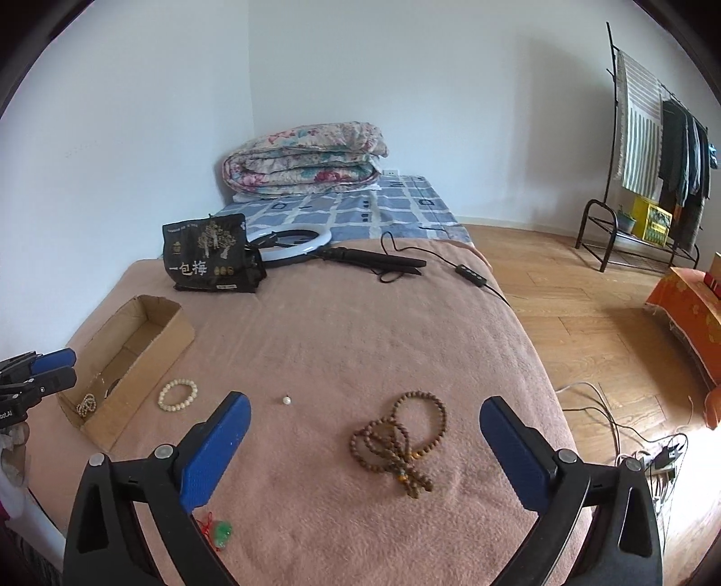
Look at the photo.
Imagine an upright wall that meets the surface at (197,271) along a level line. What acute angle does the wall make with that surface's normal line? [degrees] 70°
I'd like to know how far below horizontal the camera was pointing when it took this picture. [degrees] 33°
